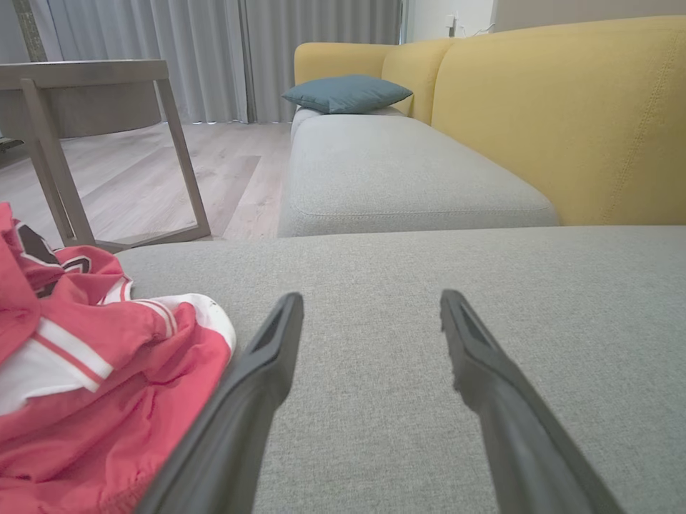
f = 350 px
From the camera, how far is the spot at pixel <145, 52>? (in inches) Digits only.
128
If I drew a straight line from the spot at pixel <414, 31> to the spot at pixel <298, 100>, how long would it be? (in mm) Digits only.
1690
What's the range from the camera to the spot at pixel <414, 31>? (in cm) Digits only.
283
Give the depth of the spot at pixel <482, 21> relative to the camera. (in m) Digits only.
1.71
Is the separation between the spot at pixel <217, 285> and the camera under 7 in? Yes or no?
No.
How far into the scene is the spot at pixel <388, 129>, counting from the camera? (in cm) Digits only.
120
